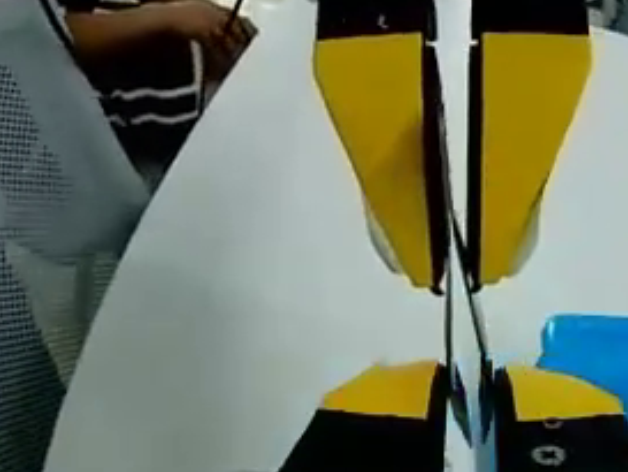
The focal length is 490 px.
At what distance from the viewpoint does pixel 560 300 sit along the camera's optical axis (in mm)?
280

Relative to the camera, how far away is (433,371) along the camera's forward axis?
103 mm

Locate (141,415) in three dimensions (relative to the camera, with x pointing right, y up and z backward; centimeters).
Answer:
(-9.2, -9.0, -22.5)

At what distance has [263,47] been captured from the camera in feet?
1.645

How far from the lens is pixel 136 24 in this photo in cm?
67.4

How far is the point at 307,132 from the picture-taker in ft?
1.295

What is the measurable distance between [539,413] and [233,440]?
6.82 inches

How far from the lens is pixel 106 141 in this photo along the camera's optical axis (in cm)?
29.9

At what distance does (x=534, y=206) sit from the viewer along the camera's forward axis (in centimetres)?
8.0

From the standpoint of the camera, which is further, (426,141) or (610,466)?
(426,141)

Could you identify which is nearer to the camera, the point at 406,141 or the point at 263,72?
the point at 406,141

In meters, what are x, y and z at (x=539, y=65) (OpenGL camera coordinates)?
(0.039, 0.030, -0.076)

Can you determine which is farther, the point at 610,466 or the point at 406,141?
the point at 406,141

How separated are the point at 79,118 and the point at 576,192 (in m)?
0.377

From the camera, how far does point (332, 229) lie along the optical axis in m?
0.322

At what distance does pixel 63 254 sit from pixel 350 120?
0.896 feet

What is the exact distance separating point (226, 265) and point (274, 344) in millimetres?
61

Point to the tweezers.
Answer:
(458, 309)
